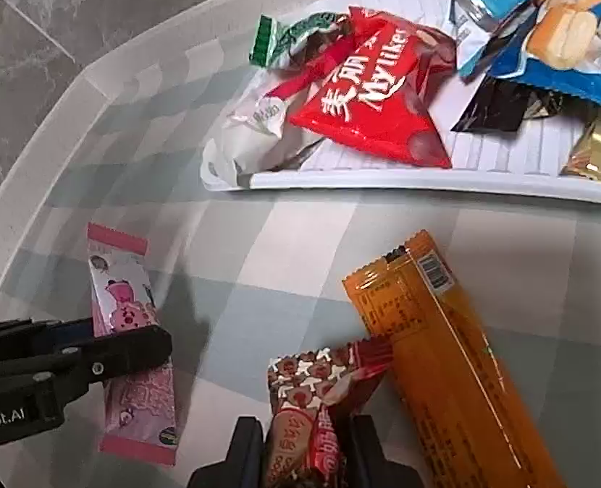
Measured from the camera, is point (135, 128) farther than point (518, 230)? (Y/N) Y.
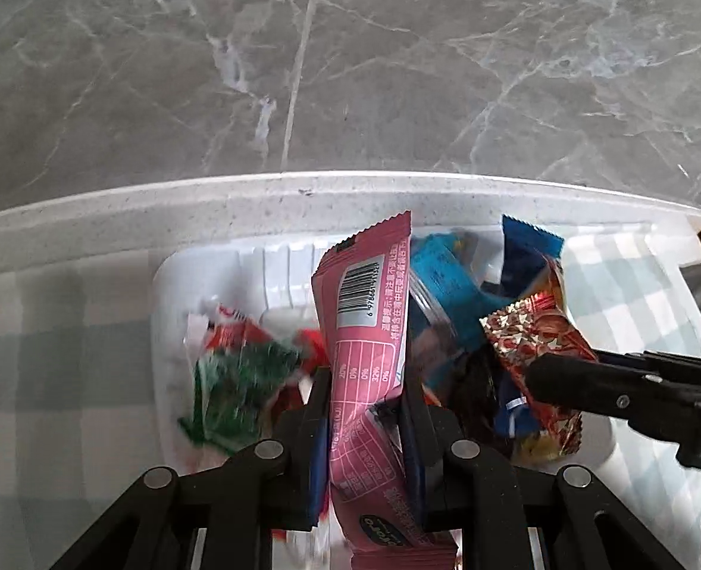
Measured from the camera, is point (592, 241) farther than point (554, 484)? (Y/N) Y.
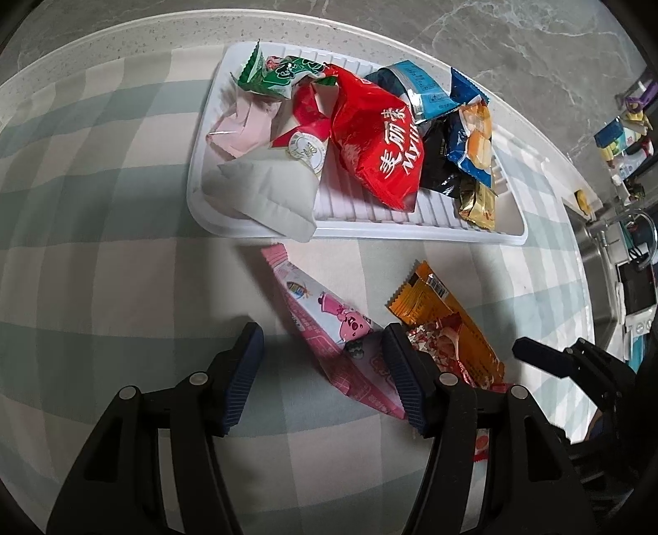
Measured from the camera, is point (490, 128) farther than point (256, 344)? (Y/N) Y.
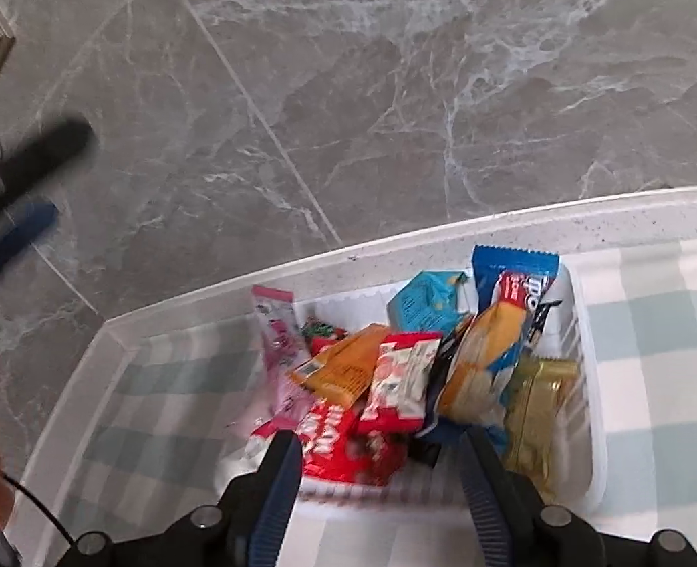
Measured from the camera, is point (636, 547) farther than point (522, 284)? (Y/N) N.
